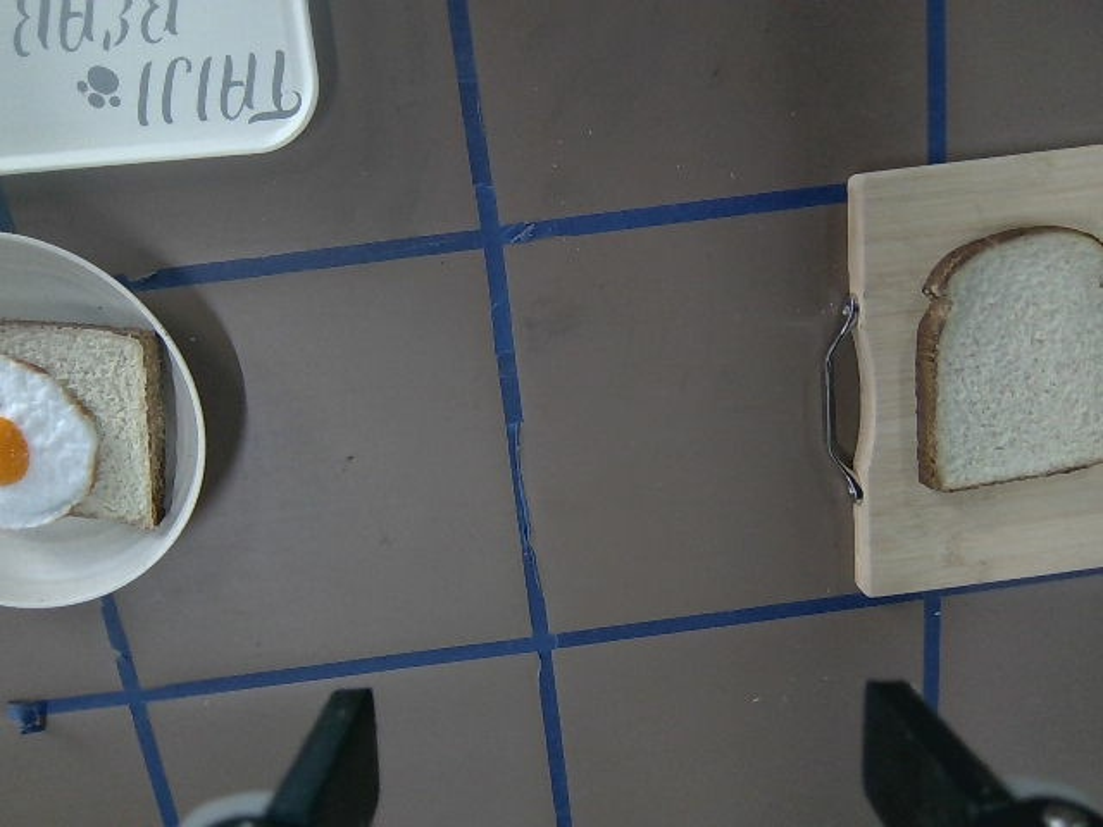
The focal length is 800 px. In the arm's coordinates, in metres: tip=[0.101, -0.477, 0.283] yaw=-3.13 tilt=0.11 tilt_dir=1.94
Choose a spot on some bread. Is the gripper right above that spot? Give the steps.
Bread: at (1009, 343)
Where the gripper would land: (557, 416)
Offset right in the picture ≈ 0.238 m
Offset up in the picture ≈ 0.037 m
Picture right, in the arm's axes = (cos(yaw), sin(yaw)) = (cos(-3.13), sin(-3.13)) = (-1.000, -0.012)
Picture up, in the arm's axes = (-sin(yaw), cos(yaw)) = (0.012, -1.000)
Move = offset right × picture right + offset up × picture up = 0.238 × (-1.000, -0.012) + 0.037 × (0.012, -1.000) = (-0.238, -0.040) m
New position = tip + move = (0.101, -0.477) + (-0.238, -0.040) = (-0.137, -0.517) m
Distance to move = √((-0.238)² + (-0.040)²) = 0.241 m
Lined up (within 0.02 m)? 0.241 ≥ 0.02, so no
